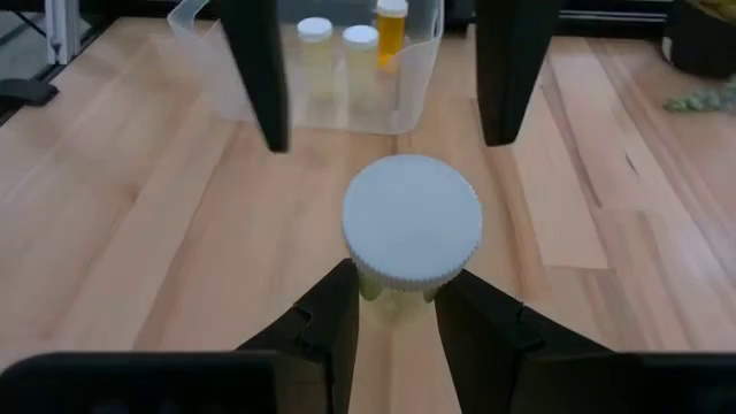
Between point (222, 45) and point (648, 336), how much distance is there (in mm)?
371

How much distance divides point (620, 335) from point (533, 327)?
0.184 metres

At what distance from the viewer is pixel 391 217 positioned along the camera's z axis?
2.72 inches

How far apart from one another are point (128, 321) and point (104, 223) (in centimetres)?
8.0

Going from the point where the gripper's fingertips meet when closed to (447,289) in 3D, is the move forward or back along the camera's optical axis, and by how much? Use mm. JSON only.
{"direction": "back", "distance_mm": 20}

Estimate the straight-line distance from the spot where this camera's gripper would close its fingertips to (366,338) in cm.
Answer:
10.6

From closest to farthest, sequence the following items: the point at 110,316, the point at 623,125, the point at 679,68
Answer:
the point at 110,316, the point at 623,125, the point at 679,68

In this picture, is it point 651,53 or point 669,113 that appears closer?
point 669,113

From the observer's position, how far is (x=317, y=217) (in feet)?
0.830

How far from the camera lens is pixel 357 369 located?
0.192 meters

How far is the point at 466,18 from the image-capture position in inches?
15.45

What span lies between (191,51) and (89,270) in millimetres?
166

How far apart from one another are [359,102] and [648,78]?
0.981ft

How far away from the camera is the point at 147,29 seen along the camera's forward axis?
42.1 cm

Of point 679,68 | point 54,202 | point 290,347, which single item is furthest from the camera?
point 679,68

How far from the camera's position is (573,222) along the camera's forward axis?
25.3 centimetres

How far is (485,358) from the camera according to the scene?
0.071 m

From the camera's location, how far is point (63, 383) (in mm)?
35

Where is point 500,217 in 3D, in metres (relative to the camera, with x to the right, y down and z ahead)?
(0.093, 0.006, 0.255)

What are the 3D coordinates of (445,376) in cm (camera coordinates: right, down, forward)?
(4.1, 8.5, 19.0)

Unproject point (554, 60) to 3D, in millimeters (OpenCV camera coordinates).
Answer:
(198, -156, 386)

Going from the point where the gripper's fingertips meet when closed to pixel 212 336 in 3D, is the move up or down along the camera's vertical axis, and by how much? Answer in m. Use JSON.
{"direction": "down", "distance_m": 0.050}

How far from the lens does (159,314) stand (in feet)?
0.685

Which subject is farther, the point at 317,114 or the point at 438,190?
the point at 317,114

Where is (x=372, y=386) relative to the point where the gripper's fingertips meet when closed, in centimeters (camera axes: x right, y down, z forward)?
(-0.7, 7.0, 7.7)

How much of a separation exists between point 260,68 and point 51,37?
434 mm

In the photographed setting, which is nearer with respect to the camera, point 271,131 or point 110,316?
point 271,131
